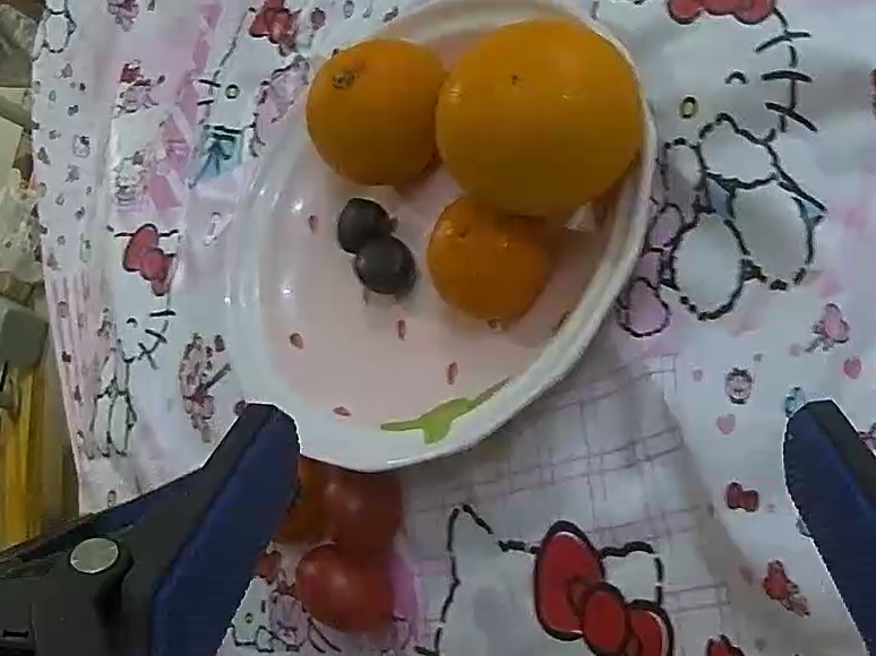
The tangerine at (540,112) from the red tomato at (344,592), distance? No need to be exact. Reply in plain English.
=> The Euclidean distance from the tangerine at (540,112) to the red tomato at (344,592) measures 18 cm.
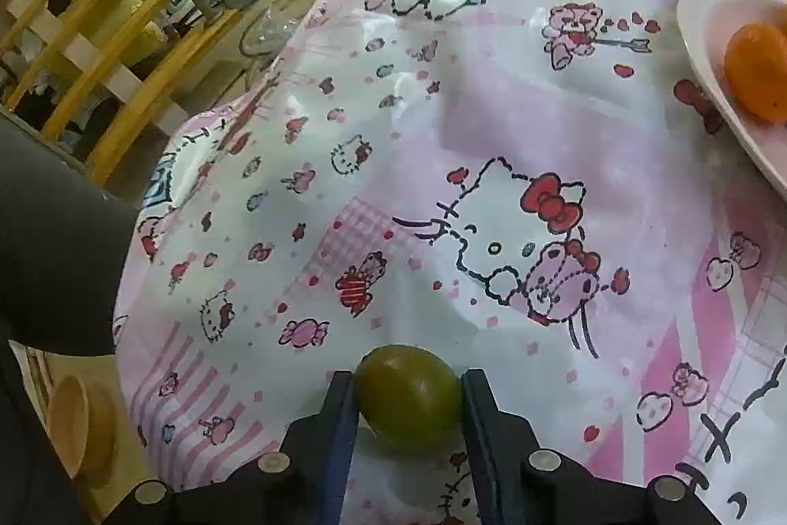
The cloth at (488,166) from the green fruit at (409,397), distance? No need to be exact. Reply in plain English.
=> The Euclidean distance from the cloth at (488,166) to the green fruit at (409,397) measures 9 cm.
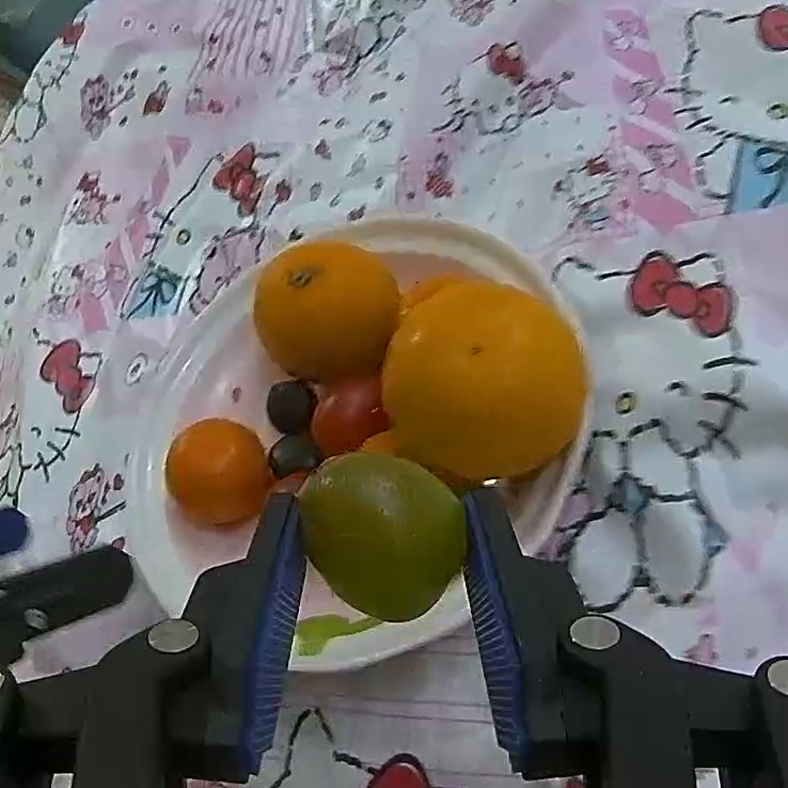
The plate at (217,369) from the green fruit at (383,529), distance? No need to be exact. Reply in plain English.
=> The Euclidean distance from the plate at (217,369) to the green fruit at (383,529) measures 22 cm.
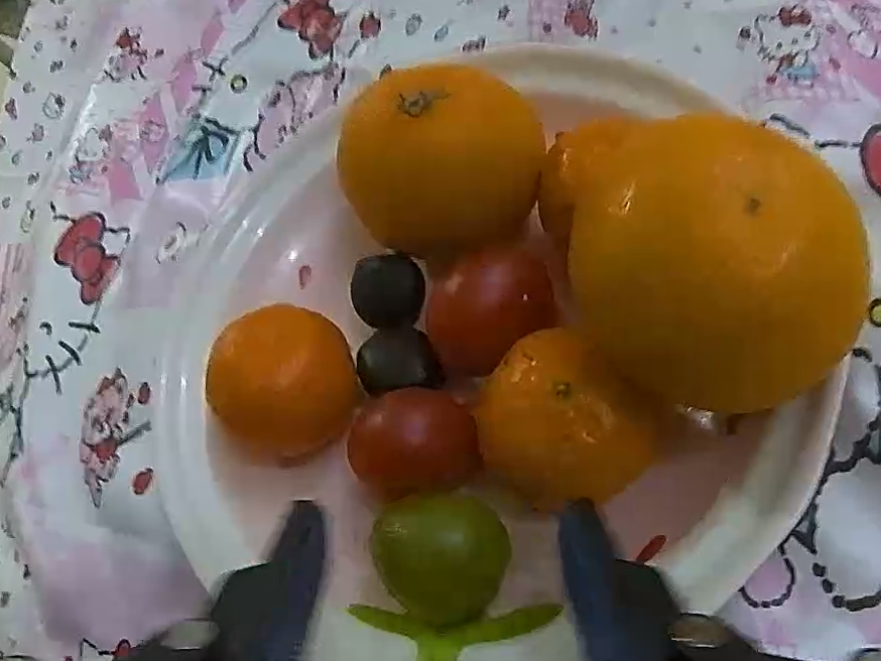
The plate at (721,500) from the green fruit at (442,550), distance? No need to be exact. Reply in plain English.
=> The Euclidean distance from the plate at (721,500) to the green fruit at (442,550) measures 6 cm.
